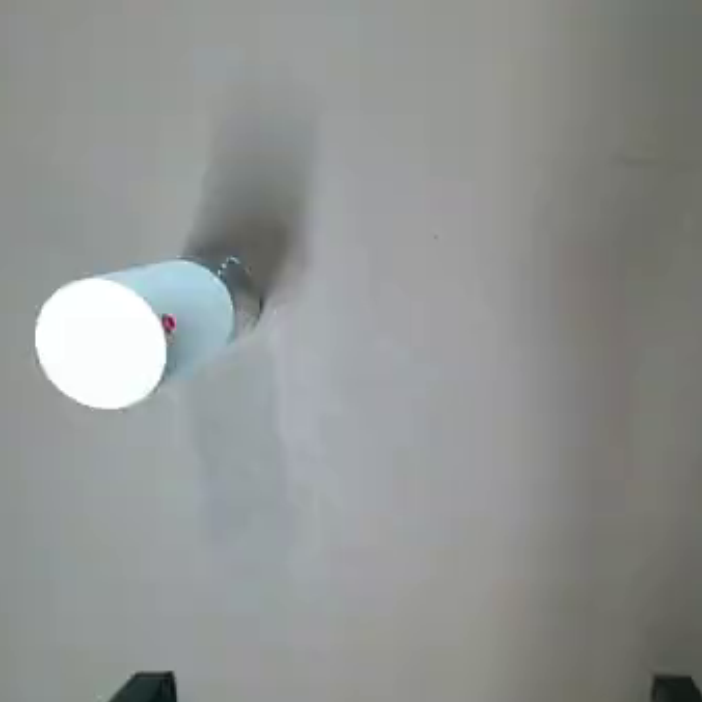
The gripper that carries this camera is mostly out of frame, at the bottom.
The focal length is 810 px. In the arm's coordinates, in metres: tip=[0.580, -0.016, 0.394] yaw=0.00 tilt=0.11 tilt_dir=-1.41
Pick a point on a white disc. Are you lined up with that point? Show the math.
White disc: at (100, 341)
Spot straight below the gripper: (449, 362)
Offset right in the image: about -0.151 m
Offset up in the image: about 0.041 m
Image right, in the arm's axes = (cos(yaw), sin(yaw)) = (cos(0.00), sin(0.00)) = (1.000, 0.000)
Image up, in the arm's axes = (-sin(yaw), cos(yaw)) = (0.000, 1.000)
Move = offset right * image right + offset up * image up = -0.151 * (1.000, 0.000) + 0.041 * (0.000, 1.000) = (-0.151, 0.041) m
Goal = tip + move = (0.580, -0.016) + (-0.151, 0.041) = (0.429, 0.025) m
Distance to move = sqrt((-0.151)^2 + 0.041^2) = 0.156 m
Lined up (within 0.02 m)? 0.156 >= 0.02, so no
